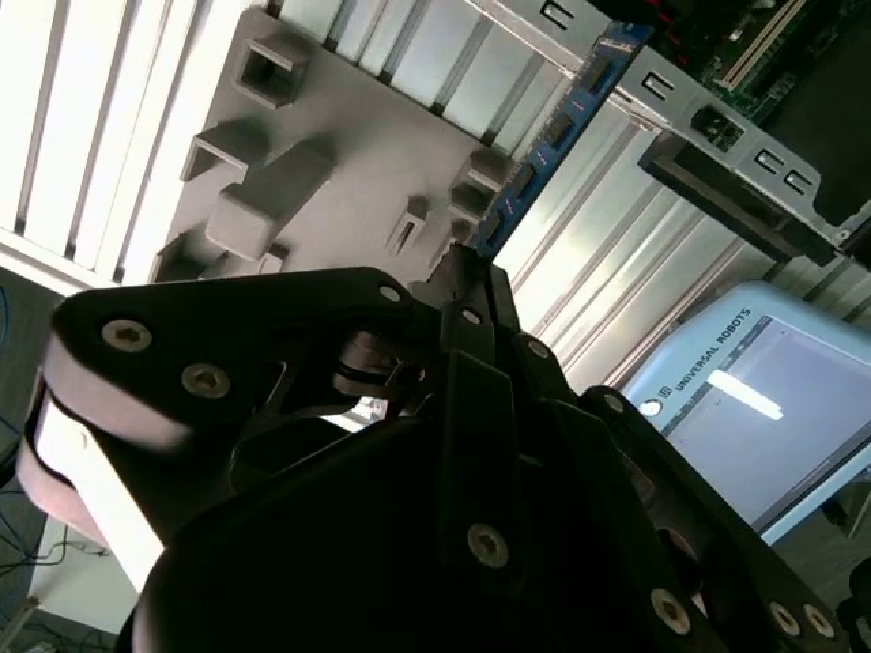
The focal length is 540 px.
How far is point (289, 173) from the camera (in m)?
0.324
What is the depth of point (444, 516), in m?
0.068
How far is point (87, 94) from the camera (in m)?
0.367
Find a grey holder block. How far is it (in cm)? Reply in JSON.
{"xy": [252, 211], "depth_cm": 25.1}
